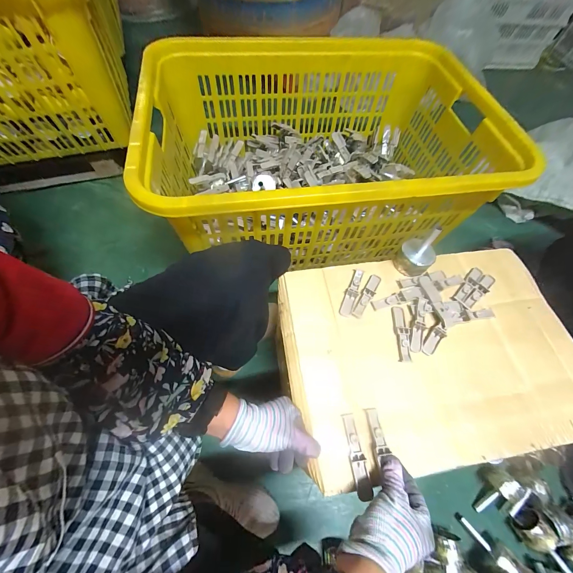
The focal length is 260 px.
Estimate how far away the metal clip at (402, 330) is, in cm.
44.1
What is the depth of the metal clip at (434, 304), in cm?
45.7
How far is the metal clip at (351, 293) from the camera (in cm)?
47.5
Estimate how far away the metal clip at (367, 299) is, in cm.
47.1
